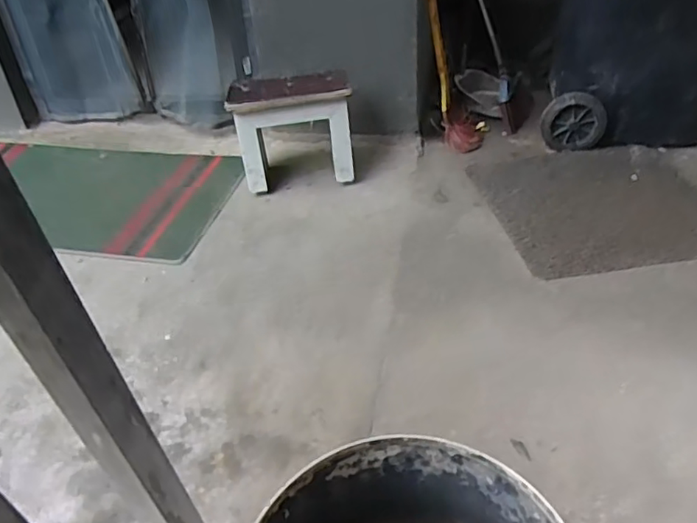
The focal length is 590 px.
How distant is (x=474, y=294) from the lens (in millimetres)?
1262

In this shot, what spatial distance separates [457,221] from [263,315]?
21.01 inches

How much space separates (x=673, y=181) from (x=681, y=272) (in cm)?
37.4

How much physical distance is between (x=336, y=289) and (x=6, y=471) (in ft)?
2.268

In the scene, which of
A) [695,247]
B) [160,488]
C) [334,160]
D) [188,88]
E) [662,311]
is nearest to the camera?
[160,488]

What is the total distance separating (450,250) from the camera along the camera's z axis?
4.476 ft

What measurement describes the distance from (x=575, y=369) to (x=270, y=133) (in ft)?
3.735

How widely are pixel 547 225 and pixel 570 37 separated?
0.660 m

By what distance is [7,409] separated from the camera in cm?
111.5

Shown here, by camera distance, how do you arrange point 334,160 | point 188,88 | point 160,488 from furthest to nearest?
point 188,88
point 334,160
point 160,488

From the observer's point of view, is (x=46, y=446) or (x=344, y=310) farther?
(x=344, y=310)

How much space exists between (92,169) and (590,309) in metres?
1.416

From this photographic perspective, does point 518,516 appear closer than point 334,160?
Yes

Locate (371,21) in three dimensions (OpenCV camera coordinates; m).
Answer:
(0.062, -0.641, 1.576)

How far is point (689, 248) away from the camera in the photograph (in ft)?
4.501

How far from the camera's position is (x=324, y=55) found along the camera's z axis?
163.8 cm

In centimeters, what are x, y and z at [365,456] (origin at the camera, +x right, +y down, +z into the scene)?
(1.7, 20.5, 61.9)

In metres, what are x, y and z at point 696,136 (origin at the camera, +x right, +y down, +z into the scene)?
(1.006, -0.361, 1.705)

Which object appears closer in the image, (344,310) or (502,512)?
(502,512)

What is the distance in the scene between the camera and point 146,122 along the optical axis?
6.178ft

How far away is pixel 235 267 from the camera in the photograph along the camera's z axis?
1388 mm

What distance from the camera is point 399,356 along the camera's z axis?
3.752ft

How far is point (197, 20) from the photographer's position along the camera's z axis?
5.459ft
